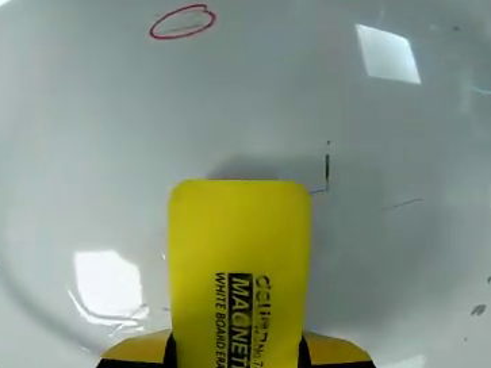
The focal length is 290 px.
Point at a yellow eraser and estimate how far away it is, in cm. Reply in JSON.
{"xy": [240, 233], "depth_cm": 9.8}
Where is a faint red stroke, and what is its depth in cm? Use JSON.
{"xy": [198, 8], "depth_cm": 12.5}
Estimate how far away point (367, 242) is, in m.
0.128
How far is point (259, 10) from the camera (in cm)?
12.5
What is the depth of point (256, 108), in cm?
12.6
